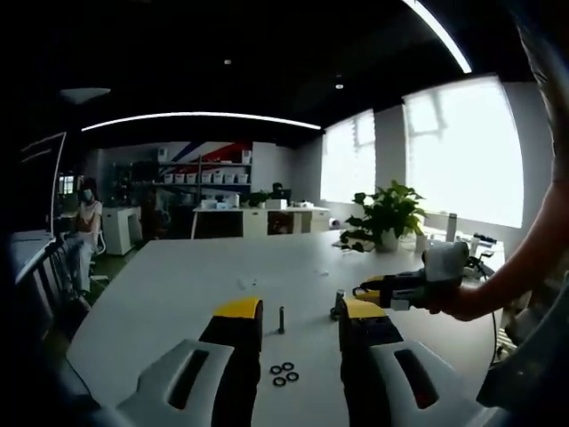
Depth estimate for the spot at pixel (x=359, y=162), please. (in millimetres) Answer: 3266 mm
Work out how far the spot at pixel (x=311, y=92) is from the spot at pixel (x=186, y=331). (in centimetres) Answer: 390 cm
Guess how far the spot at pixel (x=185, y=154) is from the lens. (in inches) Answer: 156 in
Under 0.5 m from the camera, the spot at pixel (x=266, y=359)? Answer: Yep
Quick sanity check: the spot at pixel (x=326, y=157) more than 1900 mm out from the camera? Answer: Yep
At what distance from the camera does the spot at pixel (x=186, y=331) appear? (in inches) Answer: 10 in
